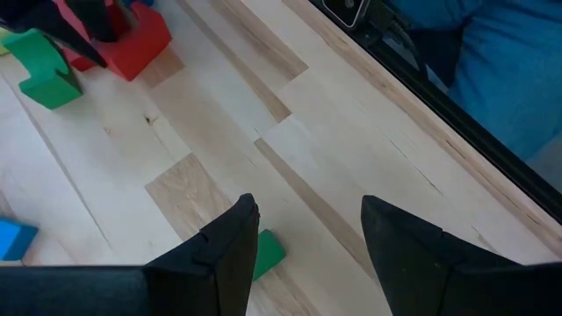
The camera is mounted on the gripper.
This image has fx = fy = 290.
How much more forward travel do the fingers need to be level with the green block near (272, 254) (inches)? 2.6 in
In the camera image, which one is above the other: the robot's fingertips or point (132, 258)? the robot's fingertips
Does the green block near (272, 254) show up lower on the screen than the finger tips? yep
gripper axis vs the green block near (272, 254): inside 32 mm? nope
